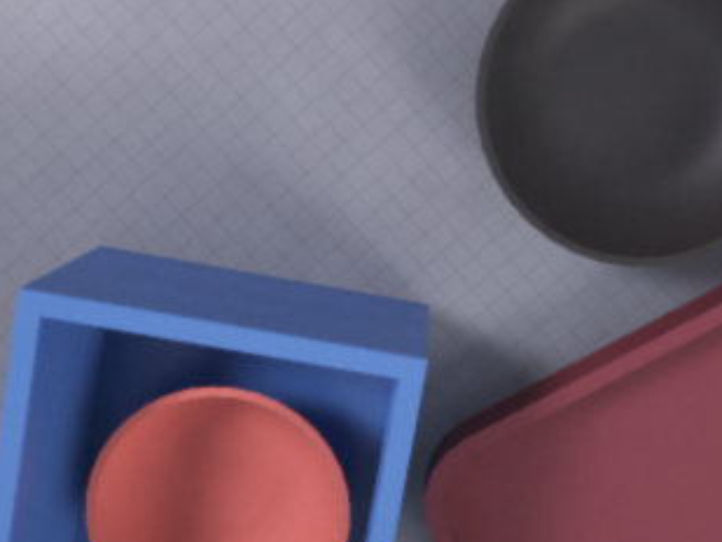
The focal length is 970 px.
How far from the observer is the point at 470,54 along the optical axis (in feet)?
1.06

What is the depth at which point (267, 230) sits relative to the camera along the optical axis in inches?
13.45

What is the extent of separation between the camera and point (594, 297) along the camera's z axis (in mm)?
338

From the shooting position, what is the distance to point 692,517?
1.145 ft

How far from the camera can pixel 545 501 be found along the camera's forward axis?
35.2 cm

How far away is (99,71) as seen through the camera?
0.34 m

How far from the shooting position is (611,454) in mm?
346

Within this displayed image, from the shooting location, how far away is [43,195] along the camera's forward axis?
1.131 feet
